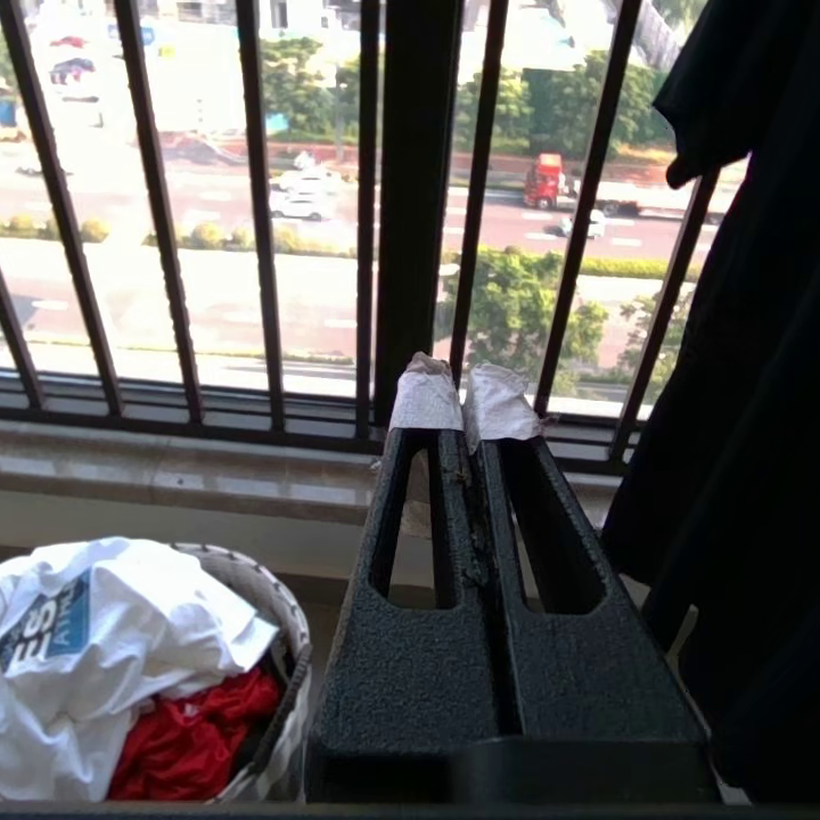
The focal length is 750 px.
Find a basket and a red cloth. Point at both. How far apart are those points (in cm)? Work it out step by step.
Basket: pixel (270, 778), depth ≈ 80.5 cm
Red cloth: pixel (173, 767), depth ≈ 73.9 cm
Gap in the image plane ≈ 9.6 cm
Depth gap = 80.5 - 73.9 = 6.6 cm
Distance = √(gap in the image plane² + depth gap²) = √(9.6² + 6.6²) = 11.6 cm
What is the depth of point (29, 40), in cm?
80.9
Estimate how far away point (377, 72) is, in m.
0.81
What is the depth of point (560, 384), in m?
1.09
